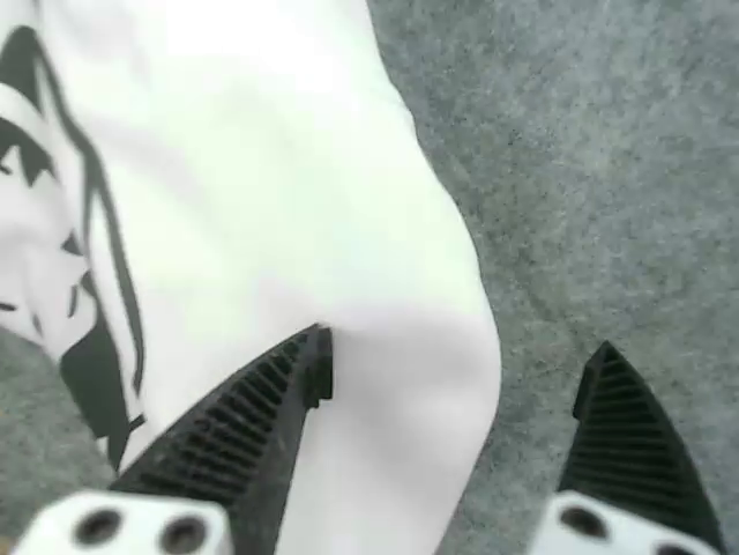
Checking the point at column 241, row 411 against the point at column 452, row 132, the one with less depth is the point at column 241, row 411.
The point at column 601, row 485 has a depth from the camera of 8.2 cm.
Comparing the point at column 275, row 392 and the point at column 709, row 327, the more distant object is the point at column 709, row 327.
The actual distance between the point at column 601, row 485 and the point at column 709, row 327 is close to 10.6 cm.
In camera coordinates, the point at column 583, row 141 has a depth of 14.5 cm.
